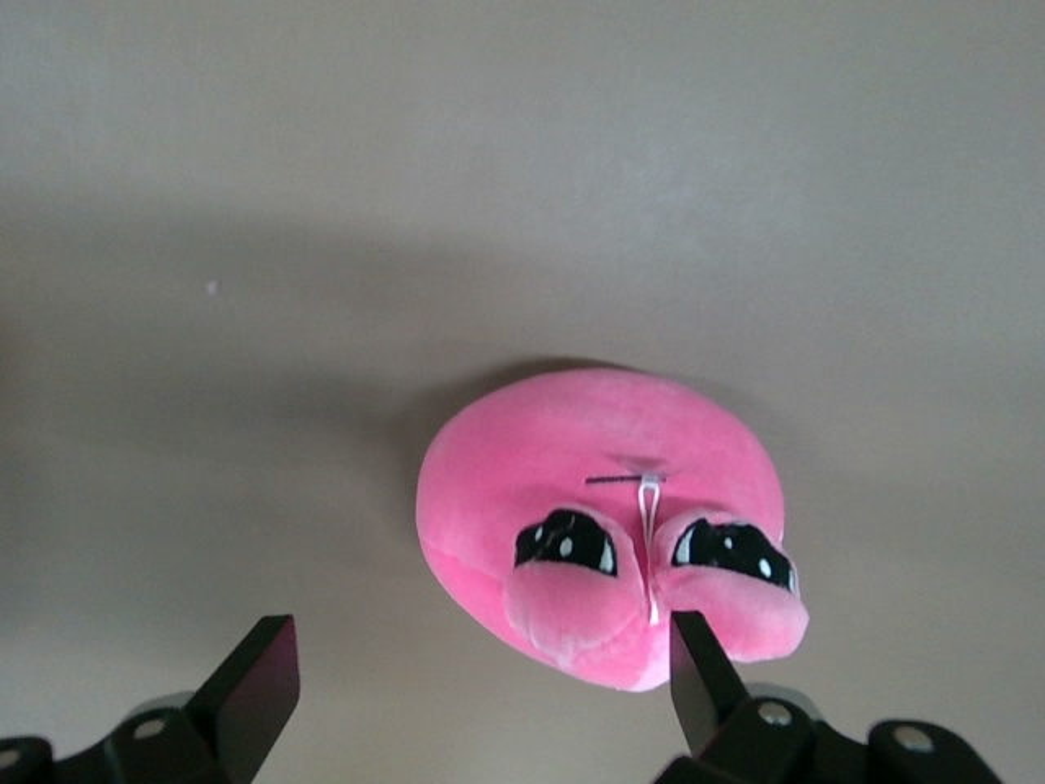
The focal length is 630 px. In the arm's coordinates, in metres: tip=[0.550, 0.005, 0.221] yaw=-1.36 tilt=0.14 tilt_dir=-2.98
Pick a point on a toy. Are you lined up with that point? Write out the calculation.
Toy: at (596, 502)
Going straight down, the gripper lands at: (500, 466)
Error right in the picture ≈ 0.040 m
Error up in the picture ≈ -0.006 m
Picture right, in the arm's axes = (cos(yaw), sin(yaw)) = (cos(-1.36), sin(-1.36)) = (0.209, -0.978)
Picture up, in the arm's axes = (-sin(yaw), cos(yaw)) = (0.978, 0.209)
Move = error right × picture right + error up × picture up = 0.040 × (0.209, -0.978) + (-0.006) × (0.978, 0.209) = (0.002, -0.040) m
Target = tip + move = (0.550, 0.005) + (0.002, -0.040) = (0.552, -0.035) m
Distance to move = √(0.002² + (-0.040)²) = 0.040 m
Lined up (within 0.02 m)? 0.040 ≥ 0.02, so no
